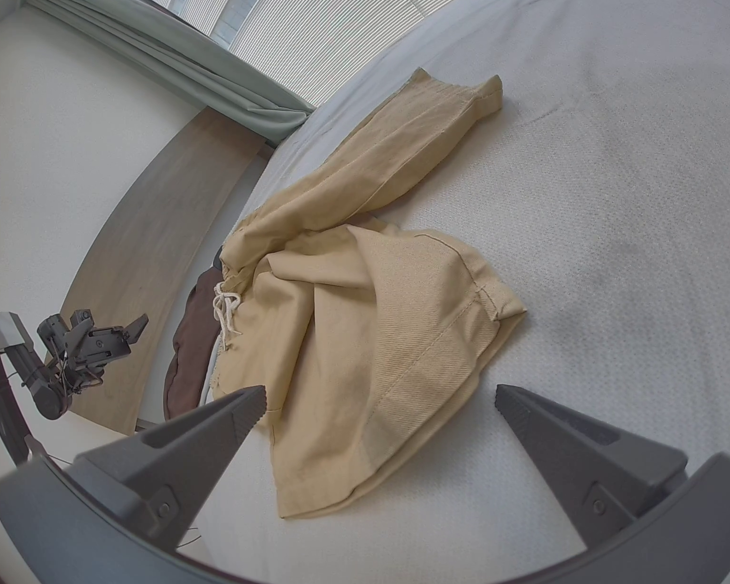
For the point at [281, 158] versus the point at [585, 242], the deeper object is the point at [281, 158].
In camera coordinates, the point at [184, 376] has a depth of 42.0 centimeters.
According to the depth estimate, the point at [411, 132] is 15.3 centimeters from the camera.
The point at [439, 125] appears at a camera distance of 13.9 centimeters.
